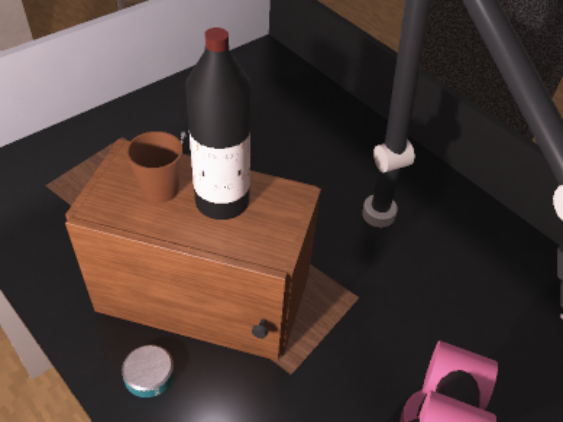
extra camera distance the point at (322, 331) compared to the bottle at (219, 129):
0.314 m
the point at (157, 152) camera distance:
1.004 m
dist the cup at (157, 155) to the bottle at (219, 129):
0.203 m
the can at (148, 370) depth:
1.054 m
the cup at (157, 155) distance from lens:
1.007 m
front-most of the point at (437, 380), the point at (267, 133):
the point at (437, 380)
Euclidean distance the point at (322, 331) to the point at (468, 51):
1.585 m
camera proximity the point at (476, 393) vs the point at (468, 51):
the point at (476, 393)
